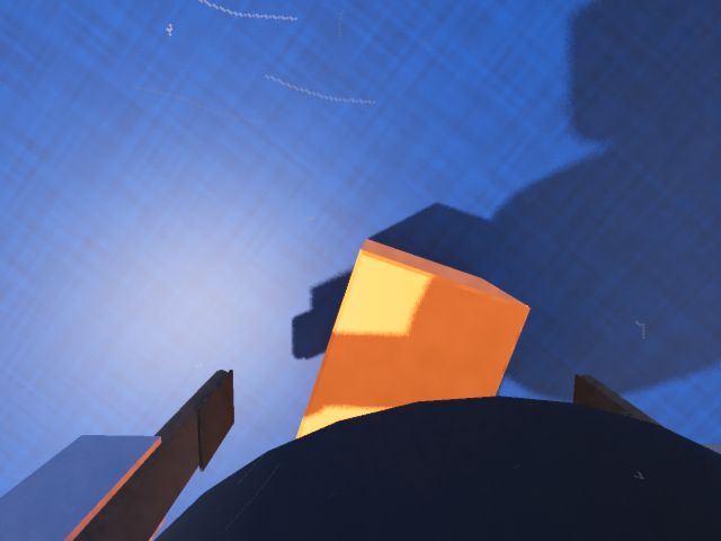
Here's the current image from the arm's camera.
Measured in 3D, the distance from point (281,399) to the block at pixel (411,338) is 7.2cm.
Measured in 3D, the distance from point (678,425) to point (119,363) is 19.1cm.
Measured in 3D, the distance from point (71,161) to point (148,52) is 4.4cm.
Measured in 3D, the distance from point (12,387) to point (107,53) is 12.0cm.
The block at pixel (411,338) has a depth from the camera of 9.5cm.
